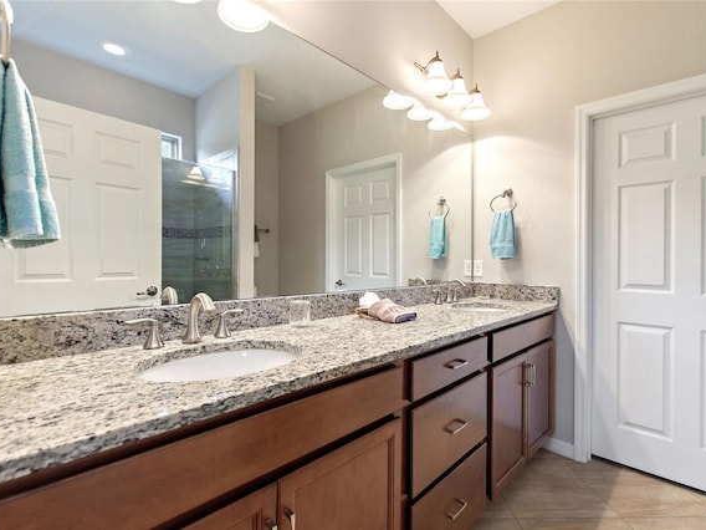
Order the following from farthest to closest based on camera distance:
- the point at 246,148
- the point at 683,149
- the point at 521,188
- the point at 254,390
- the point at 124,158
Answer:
the point at 521,188, the point at 683,149, the point at 246,148, the point at 124,158, the point at 254,390

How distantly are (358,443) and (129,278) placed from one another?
0.81m

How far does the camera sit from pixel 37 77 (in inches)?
37.9

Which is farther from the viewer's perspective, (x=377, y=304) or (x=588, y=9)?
(x=588, y=9)

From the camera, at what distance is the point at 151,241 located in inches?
44.6

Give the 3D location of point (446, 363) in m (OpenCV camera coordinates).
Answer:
(0.32, 0.33, 1.22)

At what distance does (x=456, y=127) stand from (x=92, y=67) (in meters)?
1.96

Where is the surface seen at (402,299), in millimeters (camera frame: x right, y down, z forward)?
(269, 187, 1982)

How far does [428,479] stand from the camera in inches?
45.3

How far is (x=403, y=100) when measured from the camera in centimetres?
200

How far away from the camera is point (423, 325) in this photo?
139cm

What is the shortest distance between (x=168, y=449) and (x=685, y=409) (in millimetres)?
2277

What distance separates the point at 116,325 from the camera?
103cm

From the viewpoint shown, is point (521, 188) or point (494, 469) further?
point (521, 188)

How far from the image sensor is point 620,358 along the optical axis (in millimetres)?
1928

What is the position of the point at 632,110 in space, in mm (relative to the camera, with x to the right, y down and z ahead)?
(1464, -810, 1872)

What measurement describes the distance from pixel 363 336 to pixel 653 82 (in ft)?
6.39

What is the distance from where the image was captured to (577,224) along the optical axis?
200 cm

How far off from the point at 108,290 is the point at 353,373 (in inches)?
29.1

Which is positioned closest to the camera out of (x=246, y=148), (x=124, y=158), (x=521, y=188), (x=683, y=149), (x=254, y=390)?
(x=254, y=390)

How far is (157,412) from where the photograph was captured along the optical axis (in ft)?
1.95

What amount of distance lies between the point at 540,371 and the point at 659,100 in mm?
1482
